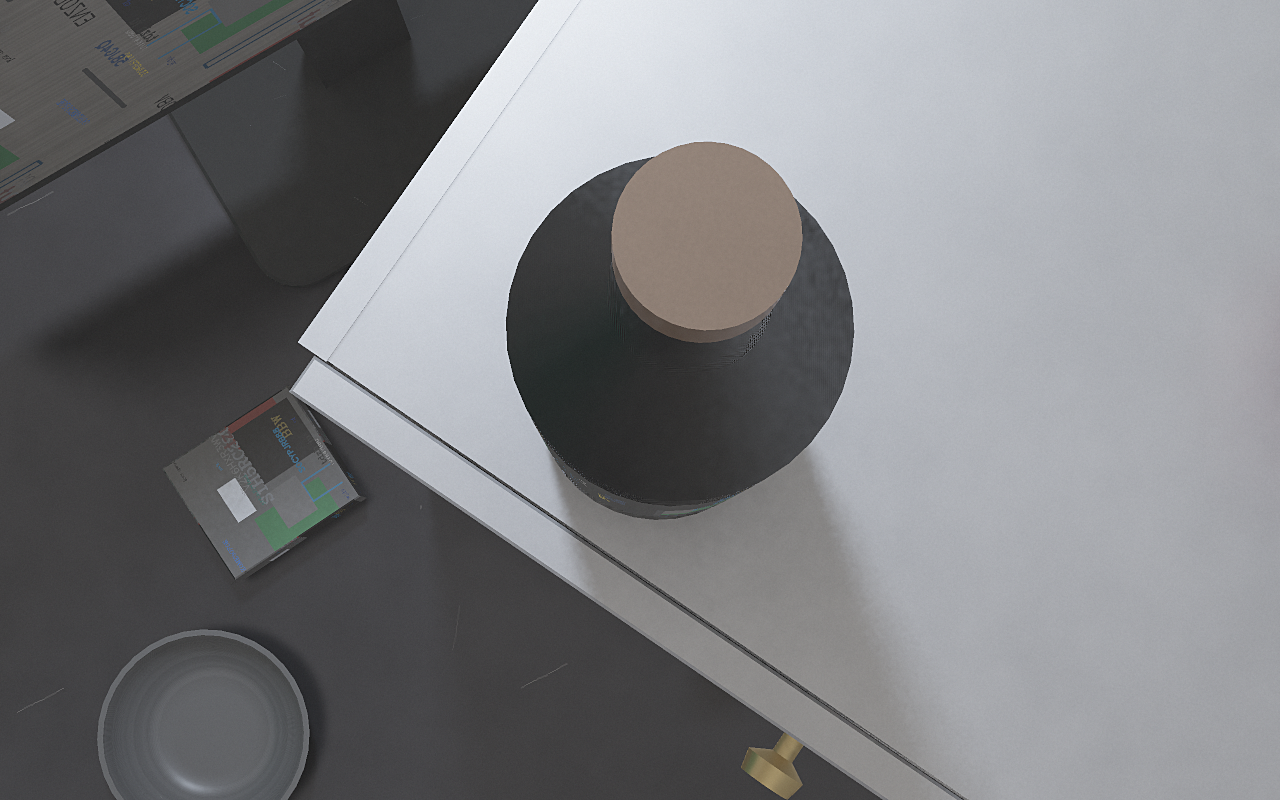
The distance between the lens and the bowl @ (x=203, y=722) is 102 centimeters.
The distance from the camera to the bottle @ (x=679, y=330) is 30 centimeters.
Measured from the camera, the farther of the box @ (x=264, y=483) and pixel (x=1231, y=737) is the box @ (x=264, y=483).
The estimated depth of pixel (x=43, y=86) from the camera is 80 centimeters.
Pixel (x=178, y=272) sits 105 centimeters from the camera.
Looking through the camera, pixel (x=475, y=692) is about 103 centimeters away.
